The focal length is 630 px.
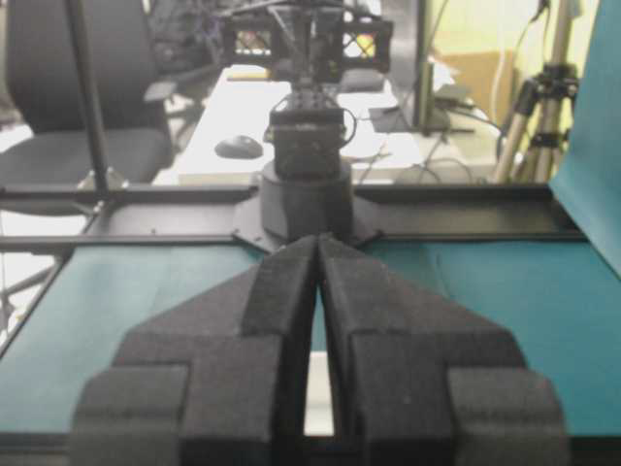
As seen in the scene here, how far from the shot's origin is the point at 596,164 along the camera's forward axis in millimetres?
777

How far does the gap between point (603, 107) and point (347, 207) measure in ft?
1.062

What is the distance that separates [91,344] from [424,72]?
74.0cm

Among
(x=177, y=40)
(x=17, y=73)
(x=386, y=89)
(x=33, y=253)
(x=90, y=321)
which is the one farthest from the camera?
(x=177, y=40)

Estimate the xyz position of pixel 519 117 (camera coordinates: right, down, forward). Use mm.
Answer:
(331, -208, 1002)

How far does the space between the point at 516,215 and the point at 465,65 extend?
5.362 feet

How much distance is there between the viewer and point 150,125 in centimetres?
185.4

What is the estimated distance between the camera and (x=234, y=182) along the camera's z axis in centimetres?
114.0

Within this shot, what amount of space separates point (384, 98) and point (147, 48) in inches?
29.74

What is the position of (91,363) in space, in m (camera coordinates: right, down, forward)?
(-0.213, 0.112, 0.608)

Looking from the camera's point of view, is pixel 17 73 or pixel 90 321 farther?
pixel 17 73

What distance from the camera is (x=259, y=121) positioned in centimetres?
136.0

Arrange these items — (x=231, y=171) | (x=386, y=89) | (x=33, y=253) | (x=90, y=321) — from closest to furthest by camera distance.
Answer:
(x=90, y=321) < (x=33, y=253) < (x=231, y=171) < (x=386, y=89)

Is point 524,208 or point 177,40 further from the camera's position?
point 177,40

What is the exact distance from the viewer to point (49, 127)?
6.168 ft

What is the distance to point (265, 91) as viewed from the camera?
1540 millimetres

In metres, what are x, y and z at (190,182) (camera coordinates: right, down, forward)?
(-0.221, -0.121, 1.147)

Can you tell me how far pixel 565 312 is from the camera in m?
0.670

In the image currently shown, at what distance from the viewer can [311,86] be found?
719 millimetres

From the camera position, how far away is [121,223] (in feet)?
2.837

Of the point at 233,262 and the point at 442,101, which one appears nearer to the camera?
the point at 233,262

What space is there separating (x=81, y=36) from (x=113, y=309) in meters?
0.411

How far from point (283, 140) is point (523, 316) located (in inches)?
13.39
